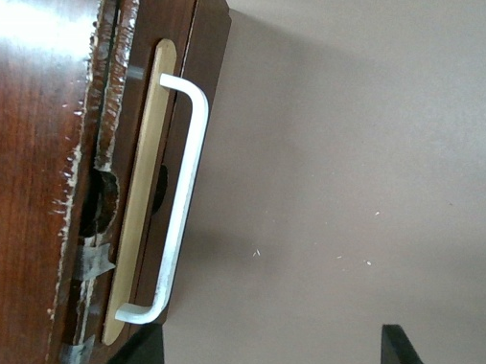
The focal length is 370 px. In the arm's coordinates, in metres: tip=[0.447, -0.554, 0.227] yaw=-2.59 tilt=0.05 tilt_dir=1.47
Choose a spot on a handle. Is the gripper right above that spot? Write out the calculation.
Handle: pixel (131, 313)
Where the gripper would land: (292, 234)
Offset right in the picture ≈ -0.103 m
Offset up in the picture ≈ -0.021 m
Picture right, in the arm's axes = (cos(yaw), sin(yaw)) = (cos(-2.59), sin(-2.59)) = (-0.852, -0.524)
Picture up, in the arm's axes = (-sin(yaw), cos(yaw)) = (0.524, -0.852)
Move = offset right × picture right + offset up × picture up = -0.103 × (-0.852, -0.524) + (-0.021) × (0.524, -0.852) = (0.077, 0.072) m
New position = tip + move = (0.447, -0.554) + (0.077, 0.072) = (0.524, -0.482) m
Distance to move = √(0.077² + 0.072²) = 0.105 m
Lined up (within 0.02 m)? 0.105 ≥ 0.02, so no
